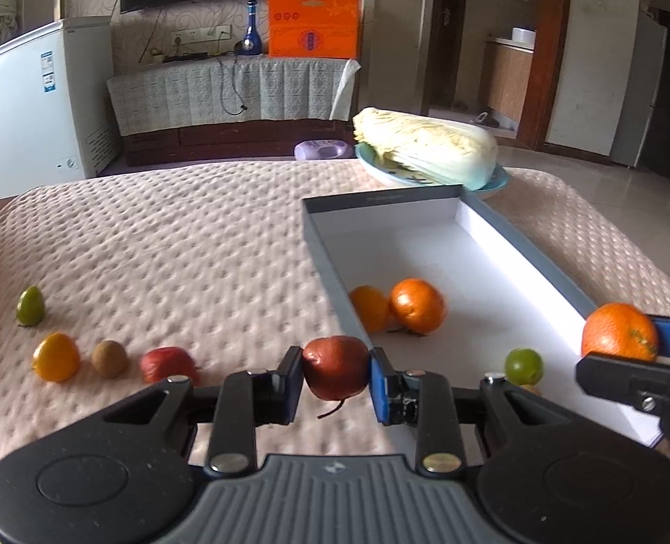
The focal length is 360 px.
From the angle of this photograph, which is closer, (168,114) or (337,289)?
(337,289)

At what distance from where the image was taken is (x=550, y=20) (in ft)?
5.534

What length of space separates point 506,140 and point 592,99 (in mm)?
844

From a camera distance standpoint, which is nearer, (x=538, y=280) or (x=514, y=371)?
(x=514, y=371)

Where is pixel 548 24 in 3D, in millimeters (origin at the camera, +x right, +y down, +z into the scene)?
(1486, -1722, 1724)

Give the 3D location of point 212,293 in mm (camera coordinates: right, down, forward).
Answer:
(-97, 17, 275)

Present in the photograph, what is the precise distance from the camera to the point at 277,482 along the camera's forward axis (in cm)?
5.4

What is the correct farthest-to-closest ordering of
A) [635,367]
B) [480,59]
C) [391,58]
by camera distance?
[480,59], [391,58], [635,367]

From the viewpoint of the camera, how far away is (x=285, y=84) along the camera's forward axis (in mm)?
1495

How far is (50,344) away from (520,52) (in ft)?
11.035

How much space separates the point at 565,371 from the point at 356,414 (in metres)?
0.158

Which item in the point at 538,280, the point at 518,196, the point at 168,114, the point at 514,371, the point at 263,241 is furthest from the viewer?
the point at 168,114

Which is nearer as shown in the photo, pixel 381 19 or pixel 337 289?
pixel 337 289

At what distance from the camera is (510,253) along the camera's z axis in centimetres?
30.0

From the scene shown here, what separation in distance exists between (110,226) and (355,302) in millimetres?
303

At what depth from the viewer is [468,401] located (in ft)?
0.300

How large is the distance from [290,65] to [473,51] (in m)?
2.387

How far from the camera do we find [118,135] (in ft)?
5.608

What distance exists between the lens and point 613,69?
1.821 meters

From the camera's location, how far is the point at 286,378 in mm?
113

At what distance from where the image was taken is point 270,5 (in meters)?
1.252

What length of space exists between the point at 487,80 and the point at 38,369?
3.737 meters

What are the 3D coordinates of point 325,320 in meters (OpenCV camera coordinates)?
(-0.007, 0.035, 0.259)
